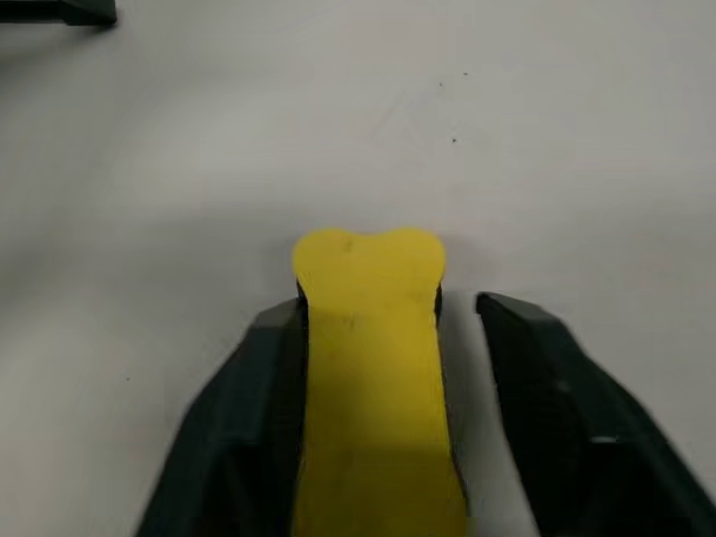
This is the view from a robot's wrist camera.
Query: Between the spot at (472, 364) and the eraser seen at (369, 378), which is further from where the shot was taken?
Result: spot at (472, 364)
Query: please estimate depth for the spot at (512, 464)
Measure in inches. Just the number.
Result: 3.9
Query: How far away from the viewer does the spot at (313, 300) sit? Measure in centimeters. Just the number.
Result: 9.9
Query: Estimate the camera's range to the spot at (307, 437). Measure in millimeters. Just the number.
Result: 84
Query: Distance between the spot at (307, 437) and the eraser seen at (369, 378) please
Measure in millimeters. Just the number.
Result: 16
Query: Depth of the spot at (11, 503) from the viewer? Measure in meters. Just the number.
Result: 0.096
